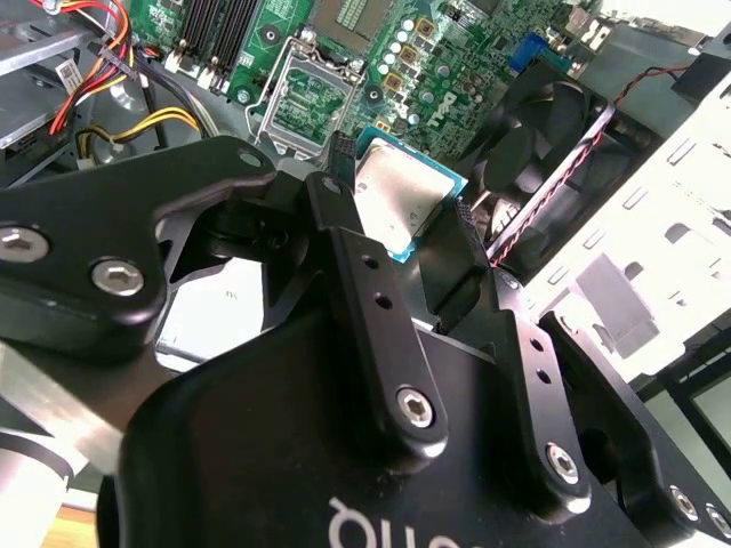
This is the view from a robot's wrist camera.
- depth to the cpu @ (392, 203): 15.6 centimeters
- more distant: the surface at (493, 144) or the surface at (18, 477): The surface at (18, 477)
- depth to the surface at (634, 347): 28.2 centimeters
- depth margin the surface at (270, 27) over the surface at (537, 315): 6.5 centimeters
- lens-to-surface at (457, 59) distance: 29.4 centimeters
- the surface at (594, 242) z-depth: 19.2 centimeters
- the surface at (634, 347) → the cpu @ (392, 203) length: 21.6 centimeters
